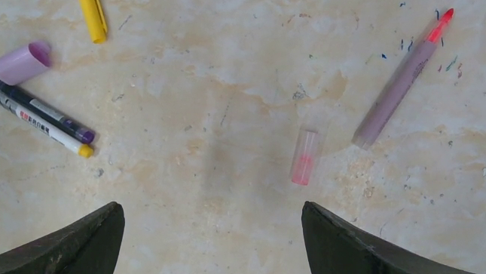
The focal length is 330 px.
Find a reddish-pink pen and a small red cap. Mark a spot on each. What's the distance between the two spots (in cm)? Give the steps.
Reddish-pink pen: pixel (398, 82), depth: about 22.0 cm
Small red cap: pixel (304, 155), depth: about 24.1 cm
Difference across the image: about 7.7 cm
Depth difference = 24.1 - 22.0 = 2.1 cm
Distance = sqrt(difference across the image^2 + depth difference^2) = sqrt(7.7^2 + 2.1^2) = 8.0 cm
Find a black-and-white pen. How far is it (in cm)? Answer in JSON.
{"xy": [28, 116], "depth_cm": 26.4}
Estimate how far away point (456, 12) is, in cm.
21.5
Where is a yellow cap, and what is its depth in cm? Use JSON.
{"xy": [92, 13], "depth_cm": 24.6}
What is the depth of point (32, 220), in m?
0.29
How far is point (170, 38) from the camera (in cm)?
24.8
